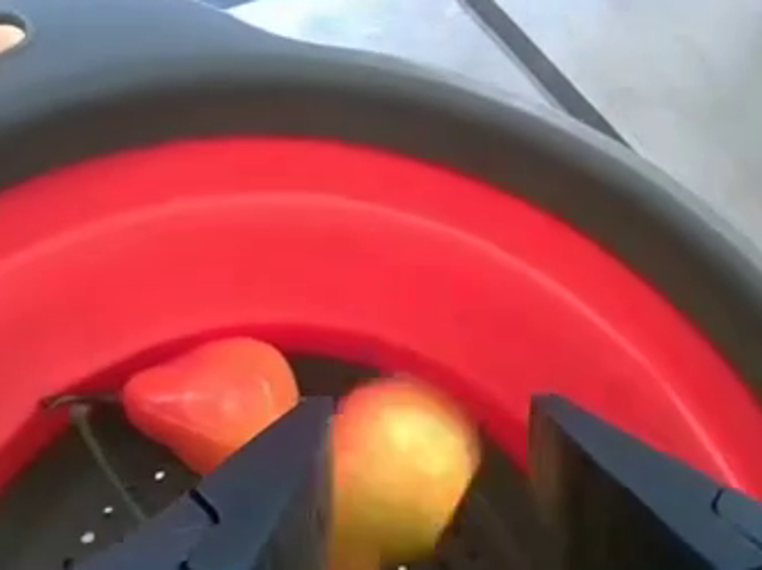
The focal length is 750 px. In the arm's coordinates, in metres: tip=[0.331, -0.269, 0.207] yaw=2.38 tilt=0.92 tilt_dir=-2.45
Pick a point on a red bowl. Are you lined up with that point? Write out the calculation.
Red bowl: pixel (332, 266)
Spot straight below the gripper: (386, 531)
Error right in the image ≈ -0.014 m
Error up in the image ≈ 0.050 m
Image right, in the arm's axes = (cos(yaw), sin(yaw)) = (cos(2.38), sin(2.38)) = (-0.724, 0.690)
Image up, in the arm's axes = (-sin(yaw), cos(yaw)) = (-0.690, -0.724)
Move = error right × image right + error up × image up = -0.014 × (-0.724, 0.690) + 0.050 × (-0.690, -0.724) = (-0.024, -0.046) m
Target = tip + move = (0.331, -0.269) + (-0.024, -0.046) = (0.307, -0.315) m
Distance to move = √((-0.024)² + (-0.046)²) = 0.052 m
Lined up (within 0.02 m)? 0.052 ≥ 0.02, so no
